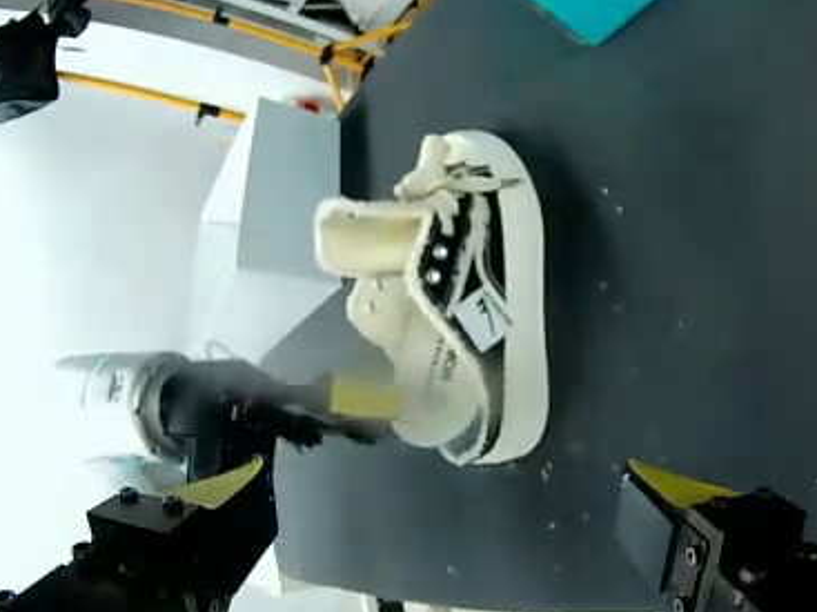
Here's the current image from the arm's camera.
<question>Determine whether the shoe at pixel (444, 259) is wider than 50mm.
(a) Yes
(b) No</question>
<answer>(a)</answer>
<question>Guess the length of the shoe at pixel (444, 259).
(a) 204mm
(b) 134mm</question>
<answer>(a)</answer>
